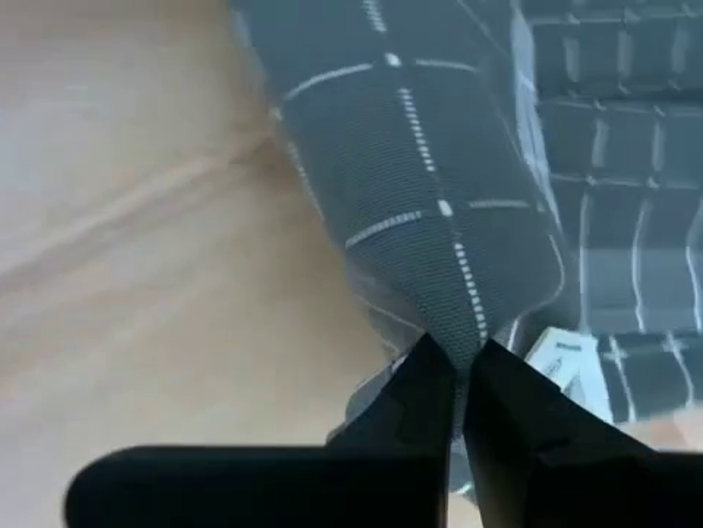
the cloth at 448,279 observed depth:
0.10 m.
point 548,123 observed depth:
0.22 m.
point 227,197 observed depth:
0.20 m.
